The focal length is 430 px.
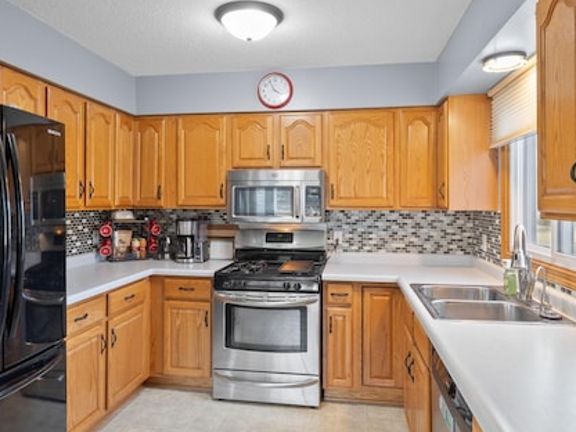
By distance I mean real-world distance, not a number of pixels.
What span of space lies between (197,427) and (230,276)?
37.3 inches

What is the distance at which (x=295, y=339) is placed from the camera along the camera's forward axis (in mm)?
2811

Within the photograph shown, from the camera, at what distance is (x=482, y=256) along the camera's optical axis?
2954 mm

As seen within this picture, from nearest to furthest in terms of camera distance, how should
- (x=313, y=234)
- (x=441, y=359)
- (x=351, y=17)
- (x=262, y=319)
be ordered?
(x=441, y=359) → (x=351, y=17) → (x=262, y=319) → (x=313, y=234)

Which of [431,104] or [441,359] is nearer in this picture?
[441,359]

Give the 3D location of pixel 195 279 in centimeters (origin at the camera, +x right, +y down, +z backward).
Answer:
(-64, 45, -304)

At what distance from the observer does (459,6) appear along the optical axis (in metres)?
2.22

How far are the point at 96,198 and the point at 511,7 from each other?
2.62m

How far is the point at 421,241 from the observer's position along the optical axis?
10.7 feet

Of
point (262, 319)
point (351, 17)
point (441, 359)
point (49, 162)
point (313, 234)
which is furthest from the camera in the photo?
point (313, 234)

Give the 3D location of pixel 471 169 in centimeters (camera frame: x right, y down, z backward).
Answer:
(118, -29, -274)

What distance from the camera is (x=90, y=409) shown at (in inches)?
94.9

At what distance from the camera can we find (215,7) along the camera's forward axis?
2.29 m

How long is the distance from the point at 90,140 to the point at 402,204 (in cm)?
217

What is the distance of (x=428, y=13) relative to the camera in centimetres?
231

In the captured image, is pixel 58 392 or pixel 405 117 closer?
pixel 58 392

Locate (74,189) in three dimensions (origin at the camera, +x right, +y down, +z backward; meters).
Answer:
(-1.33, -0.16, -2.78)

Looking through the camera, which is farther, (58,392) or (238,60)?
(238,60)

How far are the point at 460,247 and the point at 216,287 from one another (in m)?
1.82

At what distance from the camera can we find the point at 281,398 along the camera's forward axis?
2786 millimetres

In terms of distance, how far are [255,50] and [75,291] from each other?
182 centimetres

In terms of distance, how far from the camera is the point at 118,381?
2.69 meters

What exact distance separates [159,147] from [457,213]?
2.35 m
